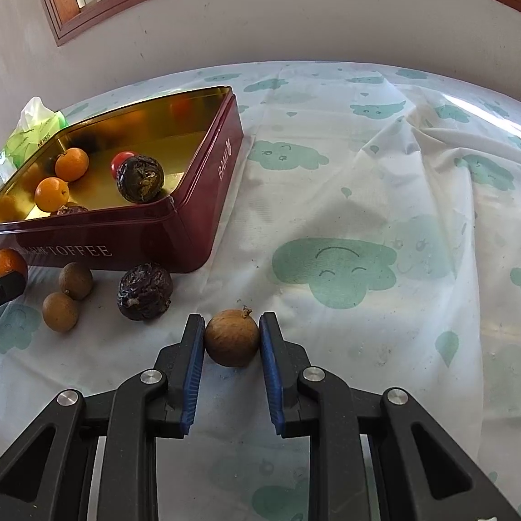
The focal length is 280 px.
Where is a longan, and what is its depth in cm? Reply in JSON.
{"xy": [231, 339], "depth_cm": 10.7}
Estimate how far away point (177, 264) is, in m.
0.155
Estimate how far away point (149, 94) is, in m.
0.448
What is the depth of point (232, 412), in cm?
10.5
